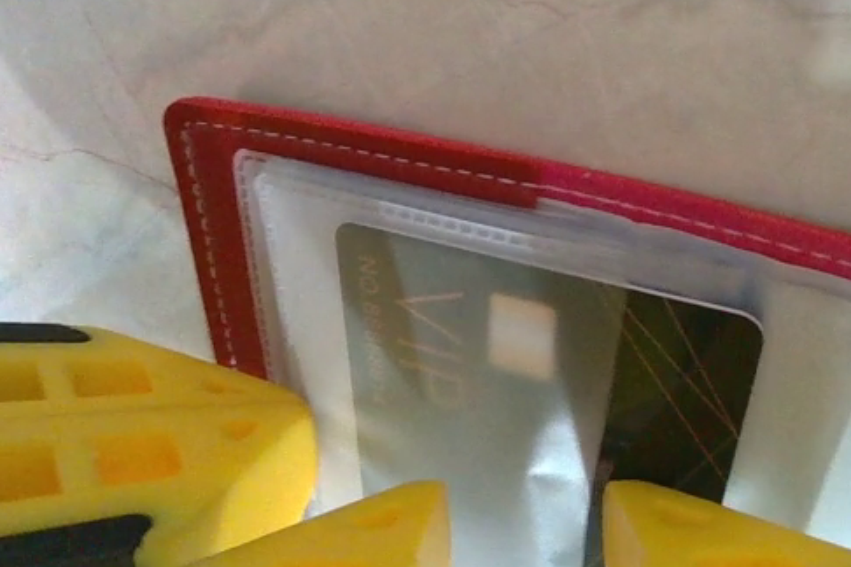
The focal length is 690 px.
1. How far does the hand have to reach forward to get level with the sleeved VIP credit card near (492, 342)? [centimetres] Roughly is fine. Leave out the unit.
1
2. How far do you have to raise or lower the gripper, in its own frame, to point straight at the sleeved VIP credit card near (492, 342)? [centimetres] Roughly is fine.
up 2
